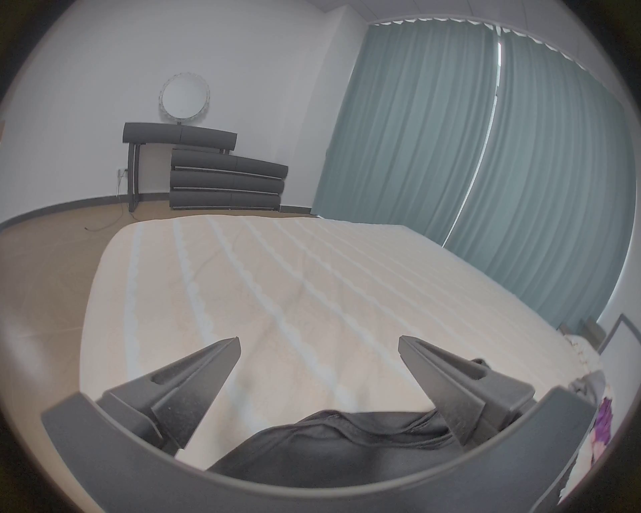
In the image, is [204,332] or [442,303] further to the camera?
[442,303]

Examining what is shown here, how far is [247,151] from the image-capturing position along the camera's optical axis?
163.6 centimetres

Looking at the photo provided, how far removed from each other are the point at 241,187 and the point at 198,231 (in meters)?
1.538

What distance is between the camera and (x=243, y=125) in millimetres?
1453

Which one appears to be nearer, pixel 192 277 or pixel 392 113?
pixel 192 277

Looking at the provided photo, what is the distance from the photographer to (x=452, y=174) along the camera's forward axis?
109.8 centimetres

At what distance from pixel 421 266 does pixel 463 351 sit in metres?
0.333

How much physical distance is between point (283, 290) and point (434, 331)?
25.4 centimetres

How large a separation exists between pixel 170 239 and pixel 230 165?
1.524m

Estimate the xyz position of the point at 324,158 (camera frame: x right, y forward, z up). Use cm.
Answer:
(4.8, 197.6, 122.5)

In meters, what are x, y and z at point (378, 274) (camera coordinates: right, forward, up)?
(0.127, 0.365, -0.038)

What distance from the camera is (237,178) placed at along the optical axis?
1500mm

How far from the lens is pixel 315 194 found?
7.263 ft

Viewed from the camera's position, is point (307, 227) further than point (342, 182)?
No

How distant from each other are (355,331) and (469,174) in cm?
155.7

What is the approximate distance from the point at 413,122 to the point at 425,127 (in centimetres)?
13.7

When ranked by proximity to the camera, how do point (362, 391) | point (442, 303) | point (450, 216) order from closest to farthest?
point (362, 391)
point (442, 303)
point (450, 216)

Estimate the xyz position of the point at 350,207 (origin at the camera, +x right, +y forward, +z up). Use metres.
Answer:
(0.342, 1.882, 0.554)

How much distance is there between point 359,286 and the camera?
301mm

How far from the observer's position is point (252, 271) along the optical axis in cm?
25.1

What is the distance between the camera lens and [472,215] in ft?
3.451

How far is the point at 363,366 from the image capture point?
0.166 meters

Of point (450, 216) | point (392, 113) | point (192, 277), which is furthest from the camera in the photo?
point (392, 113)
